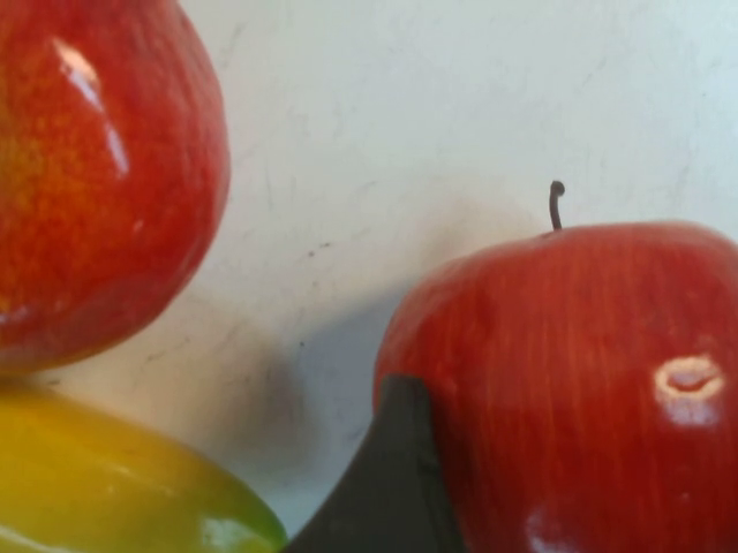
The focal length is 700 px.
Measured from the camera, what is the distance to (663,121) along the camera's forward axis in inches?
6.53

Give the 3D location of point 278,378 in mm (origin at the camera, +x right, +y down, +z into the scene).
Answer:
(-22, 22, 175)

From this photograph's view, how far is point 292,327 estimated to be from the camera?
172 millimetres

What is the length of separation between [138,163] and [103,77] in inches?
0.48

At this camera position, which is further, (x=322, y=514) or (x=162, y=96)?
(x=162, y=96)

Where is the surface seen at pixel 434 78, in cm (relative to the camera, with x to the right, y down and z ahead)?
(1.6, -4.9, 16.1)

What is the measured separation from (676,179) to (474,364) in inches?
3.81

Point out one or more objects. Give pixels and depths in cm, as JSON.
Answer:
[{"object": "yellow banana", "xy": [105, 485], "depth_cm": 14.6}]

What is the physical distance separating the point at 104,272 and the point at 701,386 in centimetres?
8.3

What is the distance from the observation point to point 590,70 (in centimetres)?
16.2

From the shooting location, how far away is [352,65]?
16.0cm

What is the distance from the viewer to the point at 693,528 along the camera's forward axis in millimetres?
88

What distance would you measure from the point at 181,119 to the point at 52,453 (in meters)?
0.078

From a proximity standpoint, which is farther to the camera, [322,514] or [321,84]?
[321,84]

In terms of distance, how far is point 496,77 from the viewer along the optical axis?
162 millimetres

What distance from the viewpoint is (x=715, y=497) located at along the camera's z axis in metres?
0.087

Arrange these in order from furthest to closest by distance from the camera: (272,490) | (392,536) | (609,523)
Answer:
(272,490) → (609,523) → (392,536)

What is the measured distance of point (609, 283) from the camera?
0.098m
